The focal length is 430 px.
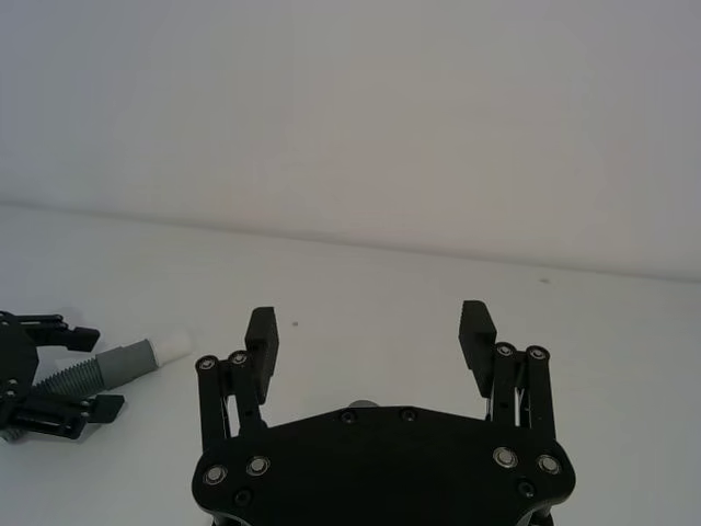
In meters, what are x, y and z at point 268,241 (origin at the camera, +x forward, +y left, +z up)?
(0.479, 0.093, 0.024)

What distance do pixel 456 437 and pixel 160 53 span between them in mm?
449

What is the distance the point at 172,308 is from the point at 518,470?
13.44 inches

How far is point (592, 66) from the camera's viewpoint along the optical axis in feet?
1.136

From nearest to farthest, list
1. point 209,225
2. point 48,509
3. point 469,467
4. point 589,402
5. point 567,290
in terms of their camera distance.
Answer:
point 469,467 < point 48,509 < point 589,402 < point 567,290 < point 209,225

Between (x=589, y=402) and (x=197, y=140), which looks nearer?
(x=589, y=402)

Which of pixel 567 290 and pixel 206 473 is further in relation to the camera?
pixel 567 290

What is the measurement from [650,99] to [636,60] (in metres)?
0.034

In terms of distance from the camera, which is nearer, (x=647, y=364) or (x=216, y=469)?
(x=216, y=469)

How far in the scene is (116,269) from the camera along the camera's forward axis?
430 mm

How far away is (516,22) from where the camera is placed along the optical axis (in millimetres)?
339

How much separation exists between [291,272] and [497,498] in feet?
1.144

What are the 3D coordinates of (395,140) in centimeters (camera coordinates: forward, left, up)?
(41.1, -4.1, 11.7)

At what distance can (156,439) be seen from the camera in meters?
0.271

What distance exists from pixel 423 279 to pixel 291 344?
15.0cm

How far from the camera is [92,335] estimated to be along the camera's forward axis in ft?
1.038

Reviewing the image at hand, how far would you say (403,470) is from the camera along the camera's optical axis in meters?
0.102

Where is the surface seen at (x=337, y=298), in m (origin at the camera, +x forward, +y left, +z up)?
(0.395, 0.013, -0.033)

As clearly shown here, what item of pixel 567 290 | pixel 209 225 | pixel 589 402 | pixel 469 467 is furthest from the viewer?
pixel 209 225

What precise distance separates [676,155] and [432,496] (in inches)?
15.98

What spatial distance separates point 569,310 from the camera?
1.278 feet

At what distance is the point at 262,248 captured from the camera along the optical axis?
1.535ft

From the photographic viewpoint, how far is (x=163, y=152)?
47.5 centimetres
